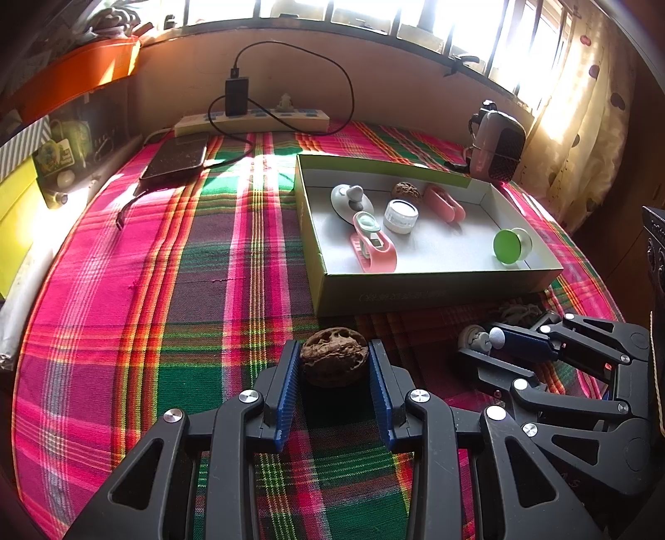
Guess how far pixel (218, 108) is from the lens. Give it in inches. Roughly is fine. 14
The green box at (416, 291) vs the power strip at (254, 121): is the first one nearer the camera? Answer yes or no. yes
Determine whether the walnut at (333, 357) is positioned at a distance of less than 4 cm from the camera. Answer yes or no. no
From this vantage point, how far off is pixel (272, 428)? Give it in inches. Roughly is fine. 3
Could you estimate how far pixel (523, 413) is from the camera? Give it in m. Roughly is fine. 0.08
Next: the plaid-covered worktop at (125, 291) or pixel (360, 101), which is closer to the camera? plaid-covered worktop at (125, 291)
